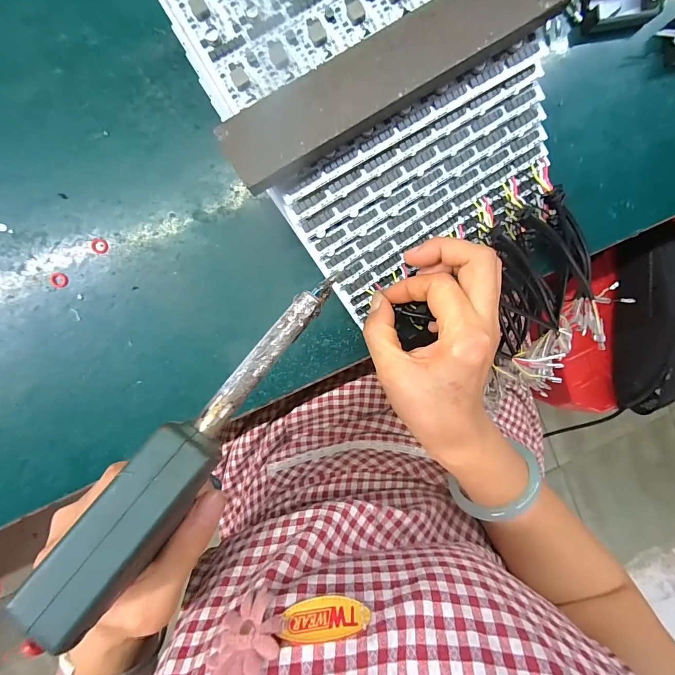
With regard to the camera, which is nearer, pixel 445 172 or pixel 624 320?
pixel 445 172

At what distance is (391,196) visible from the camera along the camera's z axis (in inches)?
8.55

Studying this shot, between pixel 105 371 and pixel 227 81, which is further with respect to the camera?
pixel 105 371

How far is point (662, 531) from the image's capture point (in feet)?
3.862

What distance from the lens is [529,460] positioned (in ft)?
0.860

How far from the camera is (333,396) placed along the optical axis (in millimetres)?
376

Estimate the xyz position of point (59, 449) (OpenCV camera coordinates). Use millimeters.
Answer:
(-208, 83, 287)

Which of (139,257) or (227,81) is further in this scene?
(139,257)

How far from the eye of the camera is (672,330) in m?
0.437

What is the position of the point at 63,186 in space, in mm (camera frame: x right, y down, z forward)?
(-188, -106, 252)

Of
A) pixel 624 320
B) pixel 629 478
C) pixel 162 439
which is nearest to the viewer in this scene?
pixel 162 439

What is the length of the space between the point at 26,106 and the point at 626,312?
68.1cm

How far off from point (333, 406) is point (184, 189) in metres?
0.240

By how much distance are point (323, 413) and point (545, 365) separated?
21.9cm

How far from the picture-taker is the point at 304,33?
0.608 feet

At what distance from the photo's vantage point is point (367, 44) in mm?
169

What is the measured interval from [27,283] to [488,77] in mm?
332

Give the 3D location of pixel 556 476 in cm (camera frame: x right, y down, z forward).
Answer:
(71.7, 44.8, 113.2)

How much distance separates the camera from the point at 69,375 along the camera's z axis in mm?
277

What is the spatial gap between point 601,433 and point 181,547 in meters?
1.327

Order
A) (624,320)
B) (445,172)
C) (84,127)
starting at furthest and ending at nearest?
(624,320), (84,127), (445,172)

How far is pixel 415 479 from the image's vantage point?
0.320 metres

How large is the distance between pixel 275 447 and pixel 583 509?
4.041ft
